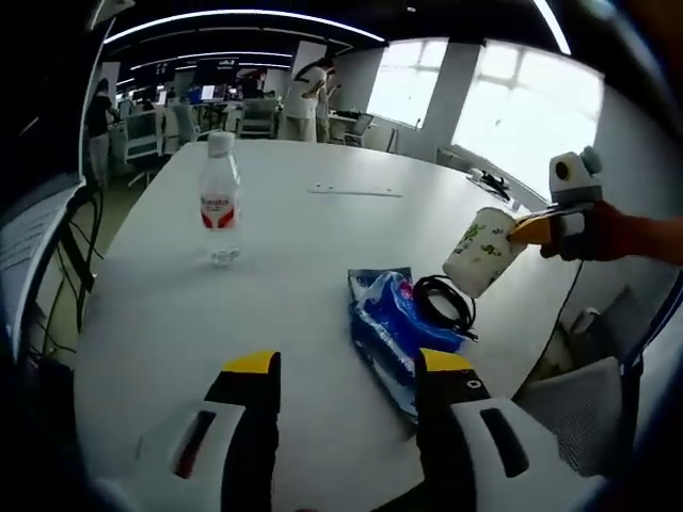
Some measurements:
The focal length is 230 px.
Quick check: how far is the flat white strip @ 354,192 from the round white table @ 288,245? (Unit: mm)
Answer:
304 millimetres
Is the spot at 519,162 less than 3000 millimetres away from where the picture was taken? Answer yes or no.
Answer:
Yes
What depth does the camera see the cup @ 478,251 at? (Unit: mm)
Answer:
189 millimetres
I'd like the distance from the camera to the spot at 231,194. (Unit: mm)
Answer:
227 millimetres
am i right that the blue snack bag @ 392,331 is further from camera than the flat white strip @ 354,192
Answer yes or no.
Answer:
No
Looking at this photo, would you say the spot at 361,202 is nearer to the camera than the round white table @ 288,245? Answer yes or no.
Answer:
No
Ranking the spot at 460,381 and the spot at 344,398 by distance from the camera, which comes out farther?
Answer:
The spot at 344,398
